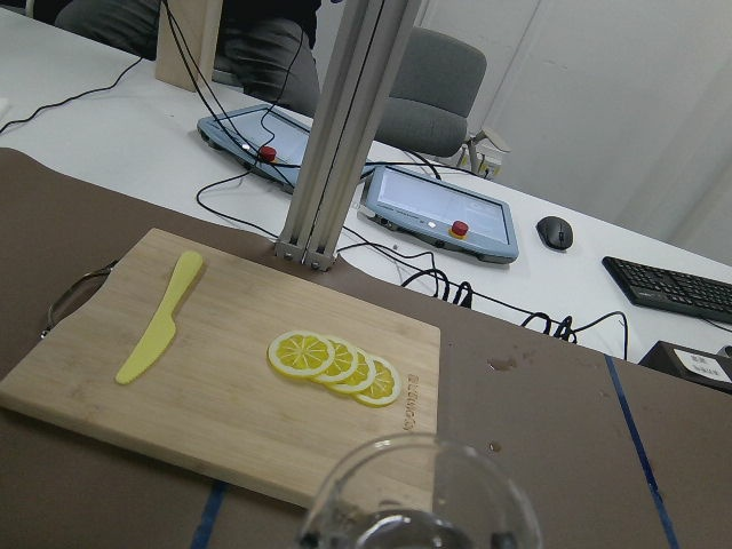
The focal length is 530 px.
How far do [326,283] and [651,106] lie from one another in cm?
229.6

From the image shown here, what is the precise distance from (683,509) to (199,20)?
3.749 feet

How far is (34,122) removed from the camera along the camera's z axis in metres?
0.867

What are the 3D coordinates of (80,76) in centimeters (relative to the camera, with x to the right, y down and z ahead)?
(-57.1, -39.2, 105.1)

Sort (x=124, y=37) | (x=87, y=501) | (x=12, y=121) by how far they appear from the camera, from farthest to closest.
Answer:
(x=124, y=37), (x=12, y=121), (x=87, y=501)

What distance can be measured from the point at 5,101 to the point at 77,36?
1.343ft

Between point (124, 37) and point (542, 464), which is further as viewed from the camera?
point (124, 37)

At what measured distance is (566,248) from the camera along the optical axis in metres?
1.104

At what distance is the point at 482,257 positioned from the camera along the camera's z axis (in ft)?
3.139

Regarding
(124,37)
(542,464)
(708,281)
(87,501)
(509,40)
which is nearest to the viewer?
(87,501)

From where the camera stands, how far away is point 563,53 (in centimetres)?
223.8

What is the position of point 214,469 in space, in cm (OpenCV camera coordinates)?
(-11.0, 14.1, 37.9)

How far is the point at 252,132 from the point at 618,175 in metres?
2.079

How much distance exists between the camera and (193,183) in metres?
0.871

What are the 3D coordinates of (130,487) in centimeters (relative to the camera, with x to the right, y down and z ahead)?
(-16.2, 14.7, 36.2)

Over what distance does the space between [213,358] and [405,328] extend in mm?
204

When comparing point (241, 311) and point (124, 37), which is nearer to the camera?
point (241, 311)

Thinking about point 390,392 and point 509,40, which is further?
point 509,40

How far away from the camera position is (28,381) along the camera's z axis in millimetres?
380

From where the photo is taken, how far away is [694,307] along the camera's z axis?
1054 millimetres

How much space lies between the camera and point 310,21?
1.502 metres

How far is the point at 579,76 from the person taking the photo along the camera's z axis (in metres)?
2.286

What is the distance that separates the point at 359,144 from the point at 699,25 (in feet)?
7.485
